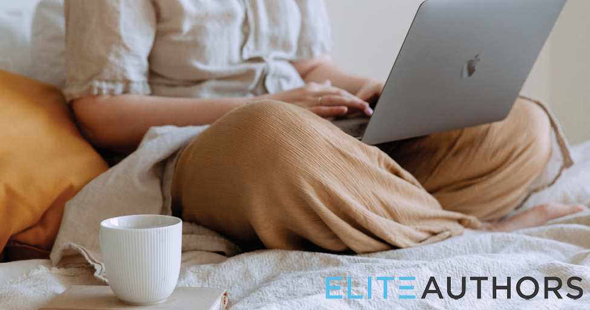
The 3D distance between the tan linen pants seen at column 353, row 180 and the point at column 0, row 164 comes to 45.1 cm.
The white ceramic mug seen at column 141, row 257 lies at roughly 70.1 cm from the camera.
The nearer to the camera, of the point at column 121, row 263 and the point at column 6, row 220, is the point at column 121, row 263.
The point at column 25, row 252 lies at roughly 95.3 cm from the camera.
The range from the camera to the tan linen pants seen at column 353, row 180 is 91.9 cm.
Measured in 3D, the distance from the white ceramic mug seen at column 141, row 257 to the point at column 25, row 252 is 32.7 cm.
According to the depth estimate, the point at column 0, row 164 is 91.9 cm from the camera.
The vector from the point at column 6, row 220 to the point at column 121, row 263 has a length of 28.2 cm.
